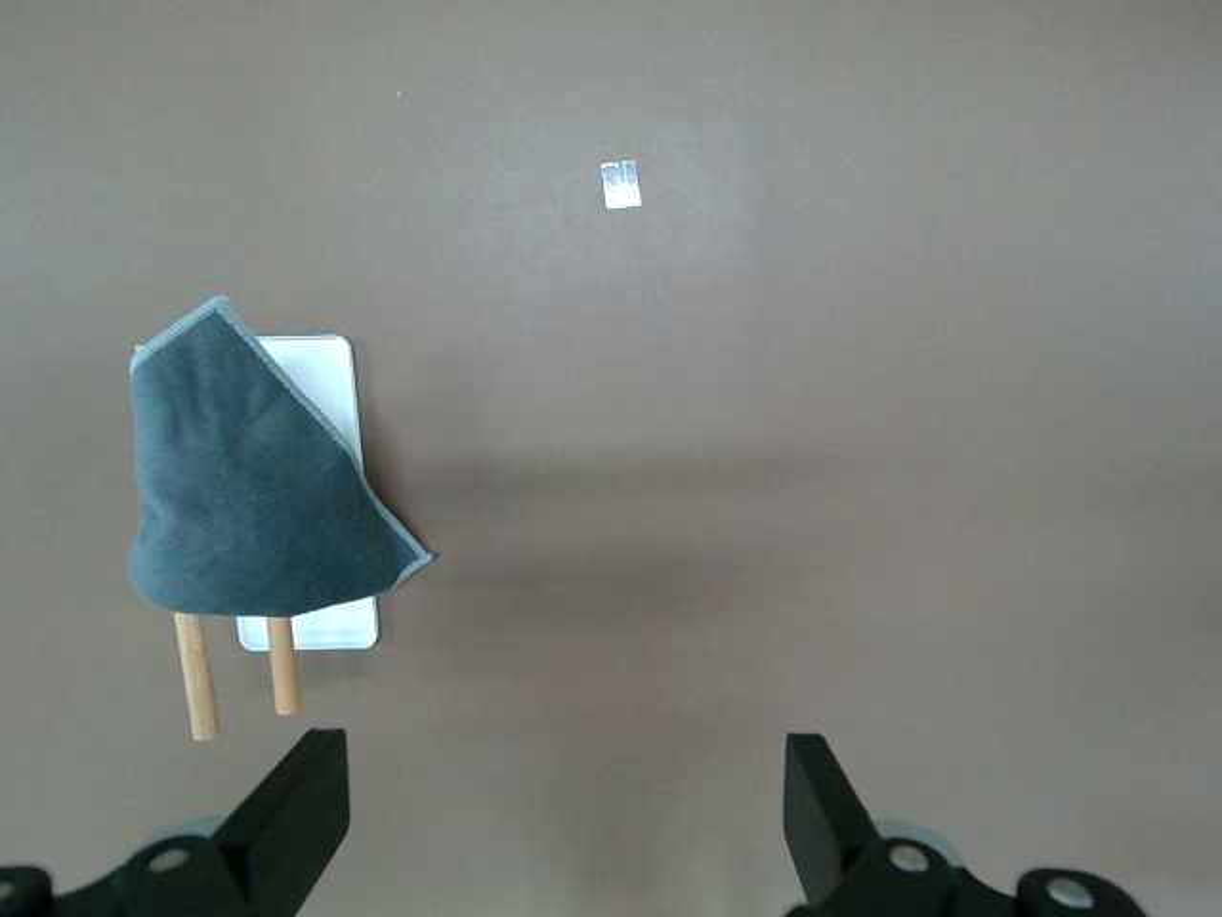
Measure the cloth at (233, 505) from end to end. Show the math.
Real size ≈ 18.0 cm
Opposite edges: (130, 368), (313, 611)
Size in pixels = √((313 − 130)² + (611 − 368)²) = 304 px
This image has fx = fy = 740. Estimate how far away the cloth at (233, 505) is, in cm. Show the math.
Distance = focal length × real size / size in pixels = 740 × 18.0 / 304 = 43.8 cm
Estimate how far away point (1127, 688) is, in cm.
60.8
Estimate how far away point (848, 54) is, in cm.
50.5
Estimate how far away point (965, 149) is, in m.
0.519
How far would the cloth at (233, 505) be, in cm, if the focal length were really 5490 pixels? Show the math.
Distance = focal length × real size / size in pixels = 5490 × 18.0 / 304 = 325.1 cm
